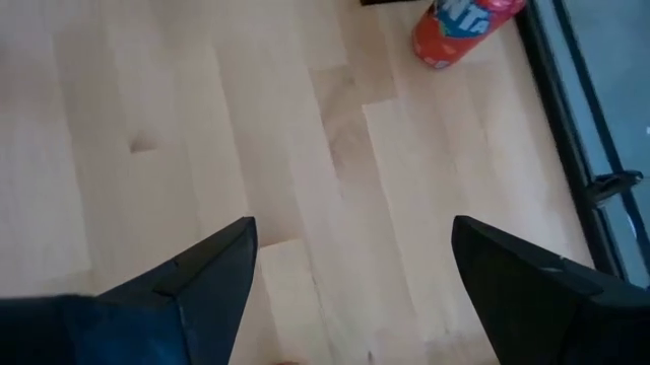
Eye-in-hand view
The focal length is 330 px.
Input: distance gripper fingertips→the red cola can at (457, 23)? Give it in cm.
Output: It's 28.9cm.
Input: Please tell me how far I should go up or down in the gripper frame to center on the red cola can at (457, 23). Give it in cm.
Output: The gripper should go 8.8cm up.
